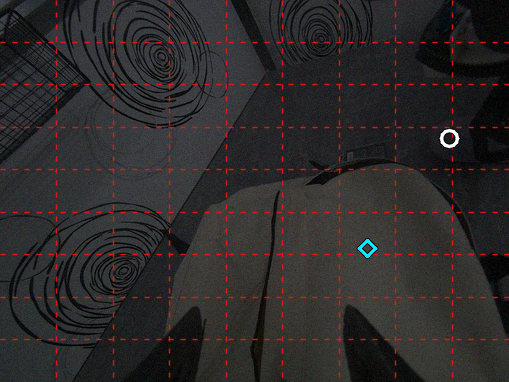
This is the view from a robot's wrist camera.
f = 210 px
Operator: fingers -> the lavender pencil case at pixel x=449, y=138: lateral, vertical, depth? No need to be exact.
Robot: 0.24 metres to the right, 0.02 metres up, 0.23 metres forward
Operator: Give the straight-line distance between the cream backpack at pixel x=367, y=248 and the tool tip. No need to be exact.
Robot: ~0.19 metres
